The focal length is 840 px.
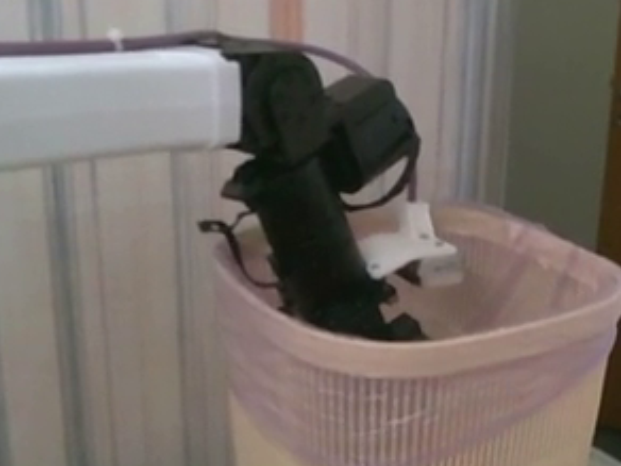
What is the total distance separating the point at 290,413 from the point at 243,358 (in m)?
0.065

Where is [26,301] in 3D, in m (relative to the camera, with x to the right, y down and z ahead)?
(-0.249, 0.060, 0.764)

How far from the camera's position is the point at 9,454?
0.793 metres

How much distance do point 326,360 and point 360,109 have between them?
169mm

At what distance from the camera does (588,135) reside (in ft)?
8.124

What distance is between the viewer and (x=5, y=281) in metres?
0.751

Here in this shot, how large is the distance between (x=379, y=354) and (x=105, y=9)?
0.442m

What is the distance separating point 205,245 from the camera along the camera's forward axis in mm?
835

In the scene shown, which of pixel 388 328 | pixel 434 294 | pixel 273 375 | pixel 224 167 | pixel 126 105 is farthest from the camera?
pixel 224 167

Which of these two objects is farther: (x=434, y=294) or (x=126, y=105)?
(x=434, y=294)

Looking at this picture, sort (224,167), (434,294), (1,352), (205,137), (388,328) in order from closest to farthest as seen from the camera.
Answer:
(205,137) → (388,328) → (434,294) → (1,352) → (224,167)

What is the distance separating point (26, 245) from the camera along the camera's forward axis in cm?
75.2

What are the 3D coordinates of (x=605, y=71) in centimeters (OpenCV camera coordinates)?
(87.3, -47.8, 240.6)

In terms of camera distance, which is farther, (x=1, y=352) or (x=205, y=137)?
(x=1, y=352)

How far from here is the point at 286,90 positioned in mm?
473

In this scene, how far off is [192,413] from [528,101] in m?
2.130

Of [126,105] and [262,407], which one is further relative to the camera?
[262,407]

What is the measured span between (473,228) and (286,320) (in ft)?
0.864

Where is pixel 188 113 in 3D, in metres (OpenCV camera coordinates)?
(-0.063, -0.063, 0.447)

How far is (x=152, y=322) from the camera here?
0.829 meters

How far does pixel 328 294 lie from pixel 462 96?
0.488m

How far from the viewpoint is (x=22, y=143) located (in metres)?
0.404

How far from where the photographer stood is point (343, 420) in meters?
0.464
